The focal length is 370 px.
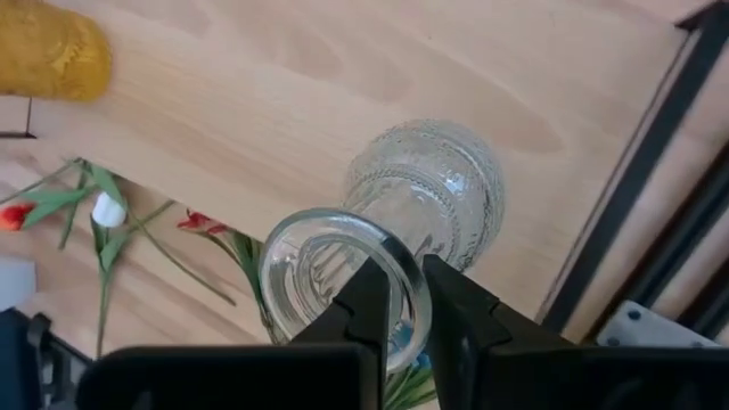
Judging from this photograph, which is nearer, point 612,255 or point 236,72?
point 236,72

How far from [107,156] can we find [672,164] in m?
0.450

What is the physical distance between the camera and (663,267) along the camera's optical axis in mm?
306

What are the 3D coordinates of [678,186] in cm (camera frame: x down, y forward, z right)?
(-1.8, 30.3, 26.0)

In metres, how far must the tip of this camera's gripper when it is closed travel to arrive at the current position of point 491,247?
0.126

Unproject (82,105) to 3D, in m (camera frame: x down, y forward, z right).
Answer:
(-0.077, 0.274, -0.213)

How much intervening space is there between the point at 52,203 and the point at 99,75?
0.328m

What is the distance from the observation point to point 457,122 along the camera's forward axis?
21.1cm

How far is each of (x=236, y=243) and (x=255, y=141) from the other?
22.0 cm

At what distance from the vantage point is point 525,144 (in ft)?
0.669

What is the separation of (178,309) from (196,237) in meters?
0.104

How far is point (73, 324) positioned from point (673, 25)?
0.716 meters

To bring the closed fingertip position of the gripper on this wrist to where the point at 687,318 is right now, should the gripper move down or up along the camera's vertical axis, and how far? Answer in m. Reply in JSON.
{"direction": "down", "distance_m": 0.073}

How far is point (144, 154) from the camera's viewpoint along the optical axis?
0.268 metres

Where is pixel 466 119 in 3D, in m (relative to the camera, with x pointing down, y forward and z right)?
(-0.051, 0.209, 0.057)

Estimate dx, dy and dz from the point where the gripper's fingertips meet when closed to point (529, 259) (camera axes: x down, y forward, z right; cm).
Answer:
(1.1, 10.3, 8.4)

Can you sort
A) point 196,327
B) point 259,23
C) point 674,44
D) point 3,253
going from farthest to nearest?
point 3,253, point 196,327, point 259,23, point 674,44

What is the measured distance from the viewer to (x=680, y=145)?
298 millimetres

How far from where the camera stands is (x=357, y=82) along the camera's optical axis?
0.725 ft

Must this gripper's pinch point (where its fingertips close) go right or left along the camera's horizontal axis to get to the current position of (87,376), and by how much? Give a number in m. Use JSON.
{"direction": "left", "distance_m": 0.038}

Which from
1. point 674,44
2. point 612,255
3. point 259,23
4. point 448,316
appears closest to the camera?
point 448,316

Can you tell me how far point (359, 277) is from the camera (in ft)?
0.286

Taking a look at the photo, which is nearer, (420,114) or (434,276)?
(434,276)

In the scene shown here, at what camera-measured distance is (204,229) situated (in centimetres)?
44.1

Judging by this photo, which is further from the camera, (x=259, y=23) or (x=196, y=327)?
(x=196, y=327)

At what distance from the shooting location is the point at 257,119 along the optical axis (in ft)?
0.789

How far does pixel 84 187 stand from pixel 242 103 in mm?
372
